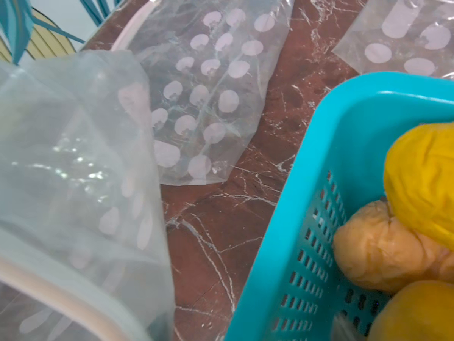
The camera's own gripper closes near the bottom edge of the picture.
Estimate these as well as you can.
gripper tip distance to the basket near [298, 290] (mm) = 48
